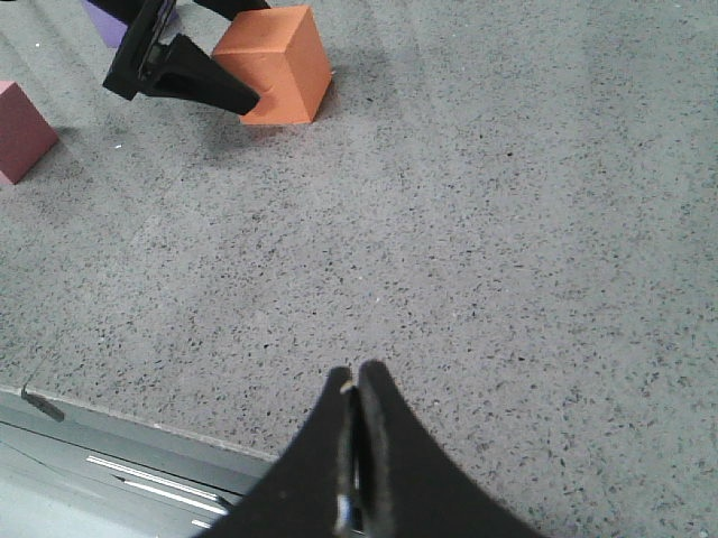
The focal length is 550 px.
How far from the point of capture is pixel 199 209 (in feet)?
1.262

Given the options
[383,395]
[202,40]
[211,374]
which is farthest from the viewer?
[202,40]

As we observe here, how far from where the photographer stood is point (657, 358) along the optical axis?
245 millimetres

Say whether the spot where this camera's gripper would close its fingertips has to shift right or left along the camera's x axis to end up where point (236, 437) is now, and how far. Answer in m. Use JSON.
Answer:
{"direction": "left", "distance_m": 0.060}

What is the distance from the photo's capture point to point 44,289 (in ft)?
1.203

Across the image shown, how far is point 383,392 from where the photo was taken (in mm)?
98

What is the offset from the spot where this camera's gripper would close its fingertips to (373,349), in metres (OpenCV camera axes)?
(0.006, 0.016, 0.165)

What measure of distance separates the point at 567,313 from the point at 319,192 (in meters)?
0.175

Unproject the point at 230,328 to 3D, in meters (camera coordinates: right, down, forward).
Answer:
(-0.070, 0.041, 0.310)

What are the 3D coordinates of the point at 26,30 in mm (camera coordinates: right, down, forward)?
(-399, -274, 676)

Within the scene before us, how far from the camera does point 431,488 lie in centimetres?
7.0

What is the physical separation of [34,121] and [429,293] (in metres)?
0.374

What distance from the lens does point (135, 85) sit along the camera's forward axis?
36.4 centimetres

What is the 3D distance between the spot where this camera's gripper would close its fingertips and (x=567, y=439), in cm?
15.0

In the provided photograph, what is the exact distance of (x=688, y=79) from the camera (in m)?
0.357

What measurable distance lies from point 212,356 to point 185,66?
196 millimetres

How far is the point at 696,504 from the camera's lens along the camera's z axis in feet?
0.676

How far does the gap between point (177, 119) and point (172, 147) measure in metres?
0.038

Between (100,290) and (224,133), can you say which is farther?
(224,133)

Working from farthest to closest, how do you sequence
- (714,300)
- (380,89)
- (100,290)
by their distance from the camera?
(380,89) → (100,290) → (714,300)

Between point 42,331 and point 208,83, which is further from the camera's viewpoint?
point 208,83

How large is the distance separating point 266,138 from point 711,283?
11.87 inches

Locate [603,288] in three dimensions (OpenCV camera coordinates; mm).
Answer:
(122, 16, 273)

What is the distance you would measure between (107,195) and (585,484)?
368mm

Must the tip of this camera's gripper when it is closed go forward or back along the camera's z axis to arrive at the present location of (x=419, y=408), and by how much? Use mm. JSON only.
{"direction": "forward", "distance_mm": 139}

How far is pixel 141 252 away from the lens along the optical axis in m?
0.369

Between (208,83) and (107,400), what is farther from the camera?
(208,83)
